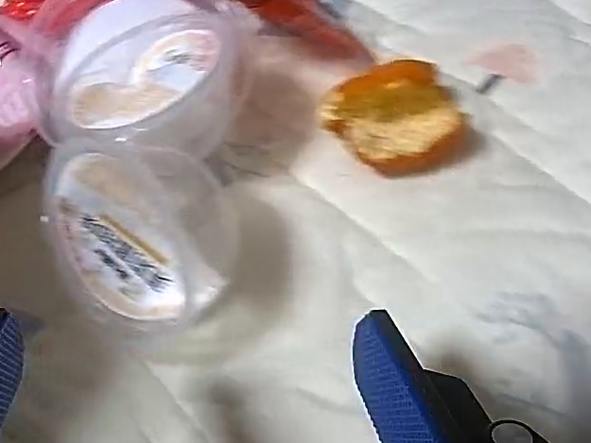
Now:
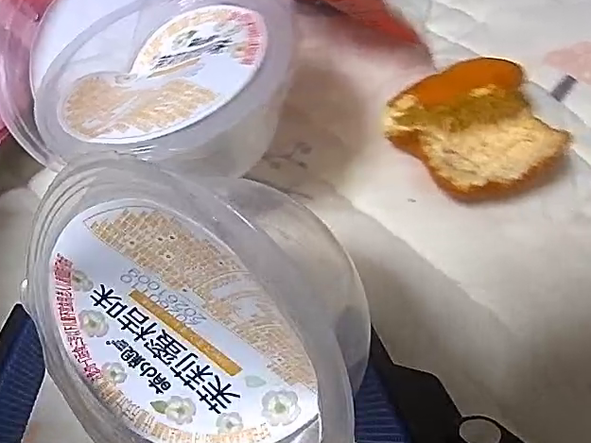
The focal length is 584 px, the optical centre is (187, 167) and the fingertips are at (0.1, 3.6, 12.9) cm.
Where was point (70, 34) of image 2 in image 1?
[82, 54]
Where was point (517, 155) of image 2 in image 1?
[429, 135]
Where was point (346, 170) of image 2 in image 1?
[297, 154]
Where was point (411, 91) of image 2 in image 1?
[339, 88]
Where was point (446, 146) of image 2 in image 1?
[370, 131]
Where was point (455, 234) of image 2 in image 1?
[376, 199]
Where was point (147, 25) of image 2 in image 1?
[139, 46]
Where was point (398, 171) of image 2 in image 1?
[334, 152]
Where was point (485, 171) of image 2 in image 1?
[395, 147]
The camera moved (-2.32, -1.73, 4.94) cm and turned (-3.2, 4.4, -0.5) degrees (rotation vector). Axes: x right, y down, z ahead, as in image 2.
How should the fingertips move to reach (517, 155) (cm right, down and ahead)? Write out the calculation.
In image 1: (429, 135)
Lens distortion: too large to triangulate
Estimated depth ≈ 13.7 cm
Right of the camera ≈ 8.7 cm
Down from the camera ≈ -0.3 cm
Offset = (right, down, depth) − fingertips = (8.7, -0.3, 13.7) − (0.1, 3.6, 12.9) = (8.6, -3.9, 0.8) cm
Between the fingers? no
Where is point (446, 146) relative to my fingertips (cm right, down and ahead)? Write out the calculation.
In image 1: (370, 131)
Lens distortion: too large to triangulate
Estimated depth ≈ 14.3 cm
Right of the camera ≈ 6.8 cm
Down from the camera ≈ -0.5 cm
Offset = (right, down, depth) − fingertips = (6.8, -0.5, 14.3) − (0.1, 3.6, 12.9) = (6.7, -4.1, 1.4) cm
Between the fingers? no
